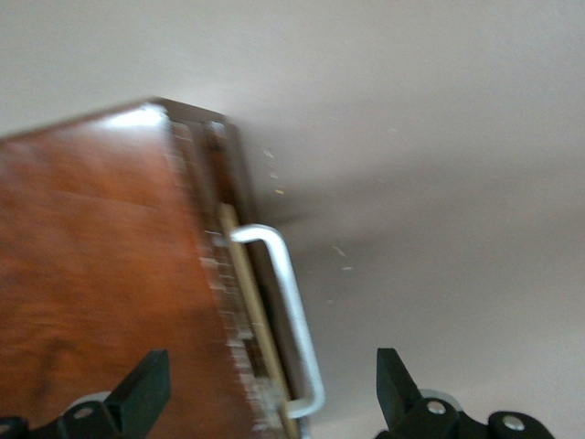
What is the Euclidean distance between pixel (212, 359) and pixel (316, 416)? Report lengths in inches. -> 13.4
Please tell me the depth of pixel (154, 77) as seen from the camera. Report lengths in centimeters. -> 36.4
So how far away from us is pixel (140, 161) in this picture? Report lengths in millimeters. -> 183
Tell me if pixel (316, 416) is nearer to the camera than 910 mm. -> yes
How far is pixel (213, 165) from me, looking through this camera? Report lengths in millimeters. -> 229
